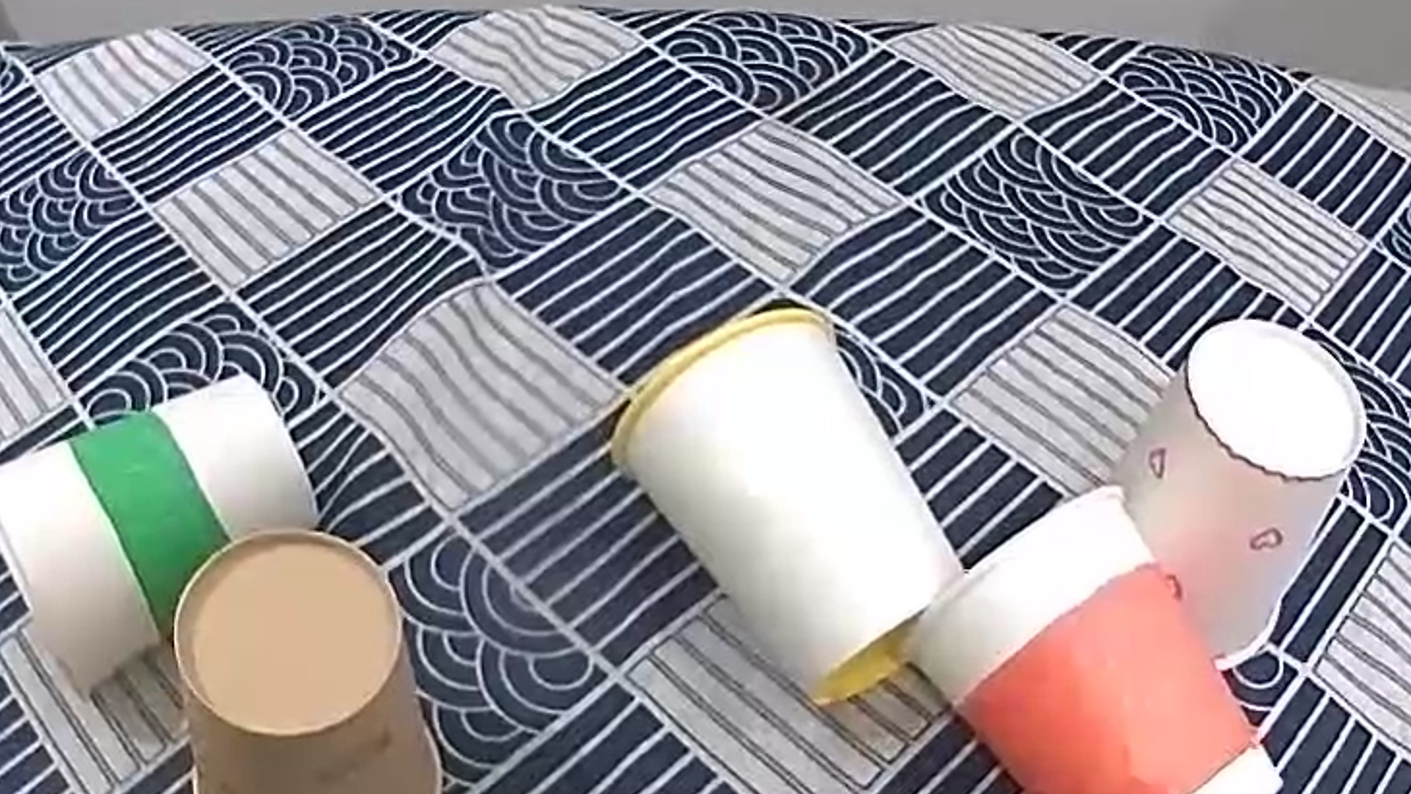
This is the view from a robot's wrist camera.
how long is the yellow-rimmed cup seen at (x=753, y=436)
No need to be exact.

95 millimetres

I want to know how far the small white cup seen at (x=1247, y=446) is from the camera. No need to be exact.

278 millimetres

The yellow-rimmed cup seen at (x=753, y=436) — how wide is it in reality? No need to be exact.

59 millimetres

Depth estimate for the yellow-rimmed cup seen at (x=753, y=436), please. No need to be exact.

307 millimetres

